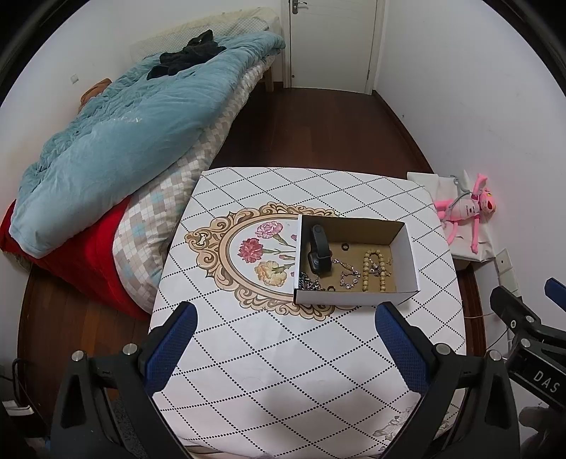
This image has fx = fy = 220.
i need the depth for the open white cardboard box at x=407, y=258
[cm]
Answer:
Depth: 30.1 cm.
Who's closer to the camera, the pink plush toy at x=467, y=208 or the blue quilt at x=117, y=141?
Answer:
That would be the blue quilt.
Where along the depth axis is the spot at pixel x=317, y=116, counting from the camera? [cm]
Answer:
Estimated at 148.5 cm.
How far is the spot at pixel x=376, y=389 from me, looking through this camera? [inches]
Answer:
I'd say 9.7 in.
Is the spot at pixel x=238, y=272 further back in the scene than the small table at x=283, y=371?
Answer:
Yes.
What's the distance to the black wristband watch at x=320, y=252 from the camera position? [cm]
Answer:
It's roughly 31.6 cm from the lens.
